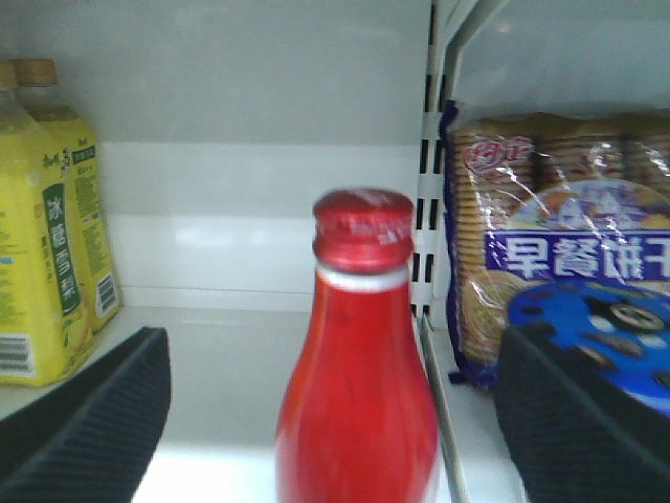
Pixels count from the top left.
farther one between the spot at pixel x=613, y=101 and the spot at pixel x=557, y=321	spot at pixel x=613, y=101
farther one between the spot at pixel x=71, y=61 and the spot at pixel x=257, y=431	spot at pixel x=71, y=61
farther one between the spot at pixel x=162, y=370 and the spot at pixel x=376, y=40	spot at pixel x=376, y=40
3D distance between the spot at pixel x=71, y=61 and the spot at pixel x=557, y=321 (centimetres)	40.5
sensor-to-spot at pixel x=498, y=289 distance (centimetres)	35.9
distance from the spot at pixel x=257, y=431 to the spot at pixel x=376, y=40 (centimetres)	29.8
